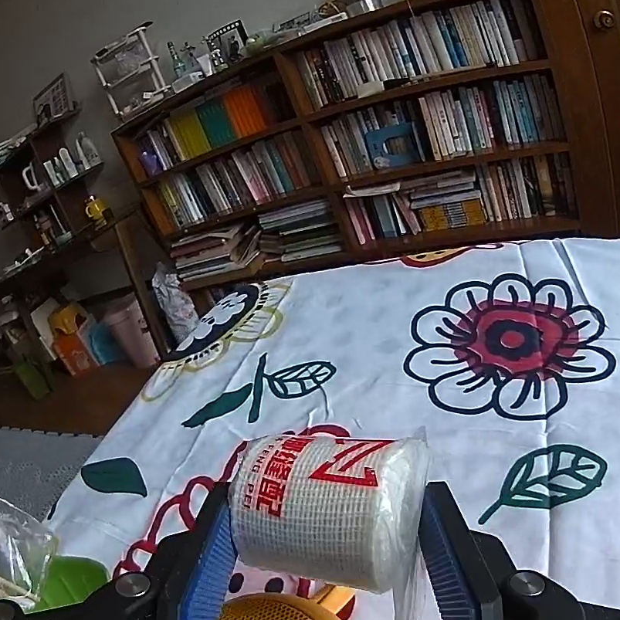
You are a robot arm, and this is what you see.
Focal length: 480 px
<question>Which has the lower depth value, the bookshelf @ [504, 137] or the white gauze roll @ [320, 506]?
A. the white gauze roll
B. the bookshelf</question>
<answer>A</answer>
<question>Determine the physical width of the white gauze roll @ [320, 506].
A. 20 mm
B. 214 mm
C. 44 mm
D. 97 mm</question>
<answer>C</answer>
